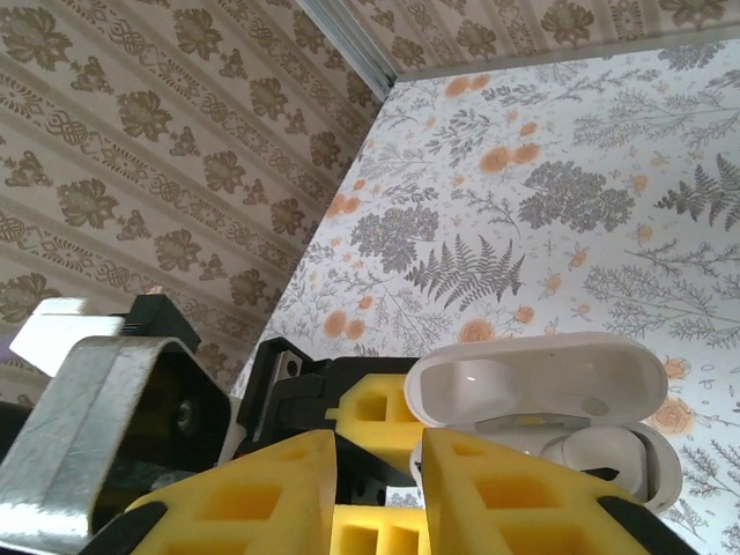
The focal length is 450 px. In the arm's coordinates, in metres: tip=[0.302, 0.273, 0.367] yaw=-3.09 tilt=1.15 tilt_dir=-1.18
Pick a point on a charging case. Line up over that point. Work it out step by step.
Charging case: pixel (520, 393)
Spot straight below the gripper: (663, 541)
Offset right in the picture ≈ 0.019 m, after correcting for the viewing angle (in raw pixels, the point is left of the landing spot)
Offset up in the picture ≈ 0.018 m
Picture right, in the arm's axes = (cos(yaw), sin(yaw)) = (cos(-3.09), sin(-3.09)) = (-0.999, -0.052)
Picture up, in the arm's axes = (-sin(yaw), cos(yaw)) = (0.052, -0.999)
Move = offset right × picture right + offset up × picture up = 0.019 × (-0.999, -0.052) + 0.018 × (0.052, -0.999) = (-0.018, -0.019) m
New position = tip + move = (0.302, 0.273) + (-0.018, -0.019) = (0.284, 0.254) m
Length of the move = √((-0.018)² + (-0.019)²) = 0.026 m
Lined up to begin with (within 0.02 m)? 0.026 ≥ 0.02, so no
